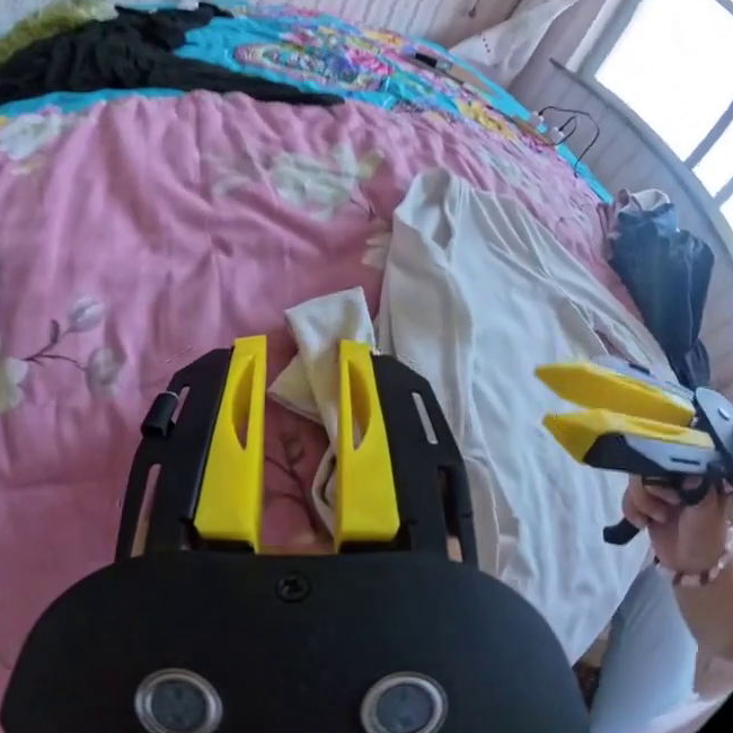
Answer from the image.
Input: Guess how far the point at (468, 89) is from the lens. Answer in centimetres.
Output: around 98.3 centimetres
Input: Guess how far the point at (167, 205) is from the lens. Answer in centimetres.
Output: around 24.8 centimetres
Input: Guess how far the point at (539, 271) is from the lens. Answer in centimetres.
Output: around 46.4 centimetres
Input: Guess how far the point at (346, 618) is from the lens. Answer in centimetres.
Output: around 4.6 centimetres
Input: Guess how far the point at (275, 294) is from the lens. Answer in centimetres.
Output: around 25.9 centimetres
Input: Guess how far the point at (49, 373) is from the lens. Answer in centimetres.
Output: around 15.9 centimetres
